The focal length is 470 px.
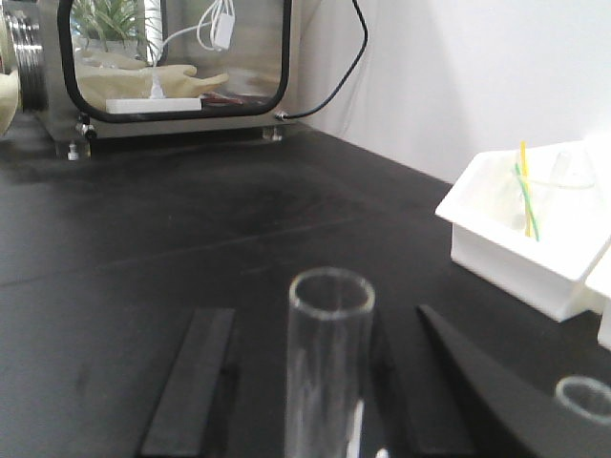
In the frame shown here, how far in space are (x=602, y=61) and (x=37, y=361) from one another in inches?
25.64

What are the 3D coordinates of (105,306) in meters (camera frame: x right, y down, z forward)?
(-0.174, 0.081, 0.416)

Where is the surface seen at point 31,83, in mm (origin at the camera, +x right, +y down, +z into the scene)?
(-422, -202, 735)

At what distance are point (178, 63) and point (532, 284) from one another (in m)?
0.805

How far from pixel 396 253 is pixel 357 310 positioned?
0.466 metres

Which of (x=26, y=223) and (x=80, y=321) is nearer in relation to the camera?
(x=80, y=321)

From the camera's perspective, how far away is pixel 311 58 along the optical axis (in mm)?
1054

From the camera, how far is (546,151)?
529 millimetres

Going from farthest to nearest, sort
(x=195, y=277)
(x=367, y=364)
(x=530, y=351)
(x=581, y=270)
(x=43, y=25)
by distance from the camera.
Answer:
(x=43, y=25) → (x=195, y=277) → (x=530, y=351) → (x=581, y=270) → (x=367, y=364)

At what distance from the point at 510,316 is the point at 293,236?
10.21 inches

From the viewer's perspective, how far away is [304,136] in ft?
3.346

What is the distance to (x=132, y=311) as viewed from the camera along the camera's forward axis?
1.352 ft

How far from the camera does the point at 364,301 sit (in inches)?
4.57

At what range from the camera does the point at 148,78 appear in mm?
897

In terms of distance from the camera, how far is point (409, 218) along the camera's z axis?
26.20 inches

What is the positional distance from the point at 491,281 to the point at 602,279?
120mm

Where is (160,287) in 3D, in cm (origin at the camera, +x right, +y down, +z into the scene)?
(-13.7, 7.0, 45.2)

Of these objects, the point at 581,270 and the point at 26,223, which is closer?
the point at 581,270

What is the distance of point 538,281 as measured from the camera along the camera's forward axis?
420 mm

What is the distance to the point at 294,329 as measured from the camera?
0.131m

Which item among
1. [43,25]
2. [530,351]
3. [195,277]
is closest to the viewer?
[530,351]

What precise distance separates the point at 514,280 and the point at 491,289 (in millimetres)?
41
